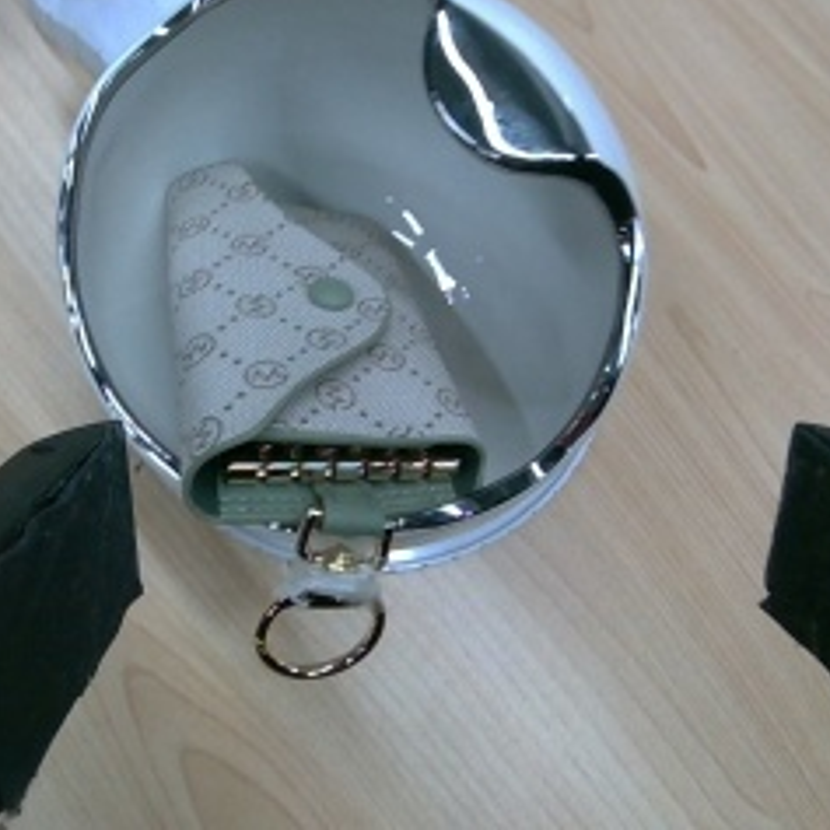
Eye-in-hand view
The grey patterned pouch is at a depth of 15.0 cm.
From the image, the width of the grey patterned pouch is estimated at 5.8 cm.
